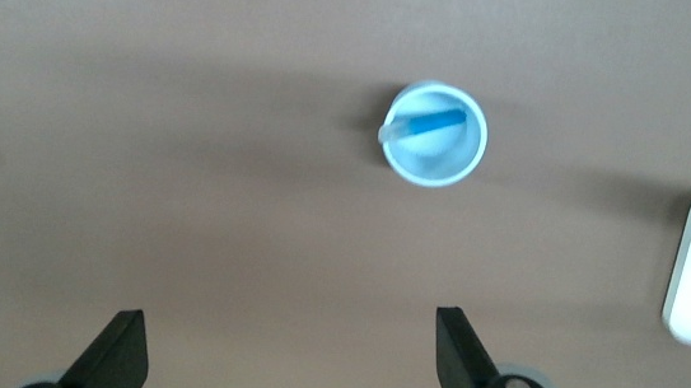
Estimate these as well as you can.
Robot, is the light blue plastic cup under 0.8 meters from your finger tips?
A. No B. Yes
B.
